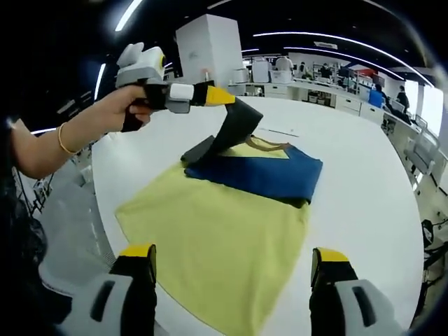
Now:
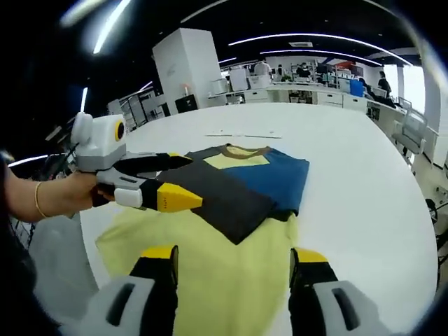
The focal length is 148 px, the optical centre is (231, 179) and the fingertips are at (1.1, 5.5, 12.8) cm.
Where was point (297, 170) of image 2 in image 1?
[312, 167]
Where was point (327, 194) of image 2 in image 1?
[335, 192]
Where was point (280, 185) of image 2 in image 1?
[297, 178]
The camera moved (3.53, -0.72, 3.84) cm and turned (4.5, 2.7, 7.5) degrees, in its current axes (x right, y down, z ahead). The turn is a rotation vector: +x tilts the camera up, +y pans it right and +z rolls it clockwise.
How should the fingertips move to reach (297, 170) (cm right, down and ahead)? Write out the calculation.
Same point in image 1: (312, 167)
Lens distortion: too large to triangulate
Depth by eye ≈ 27.7 cm
Right of the camera ≈ 13.4 cm
Down from the camera ≈ -1.9 cm
Offset = (right, down, depth) − fingertips = (13.4, -1.9, 27.7) − (1.1, 5.5, 12.8) = (12.3, -7.4, 14.9) cm
Is that point where the fingertips would close? no
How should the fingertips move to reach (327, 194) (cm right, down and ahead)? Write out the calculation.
Same point in image 1: (335, 192)
Lens distortion: too large to triangulate
Depth by eye ≈ 21.9 cm
Right of the camera ≈ 16.9 cm
Down from the camera ≈ 2.5 cm
Offset = (right, down, depth) − fingertips = (16.9, 2.5, 21.9) − (1.1, 5.5, 12.8) = (15.8, -3.0, 9.1) cm
Is that point where the fingertips would close? no
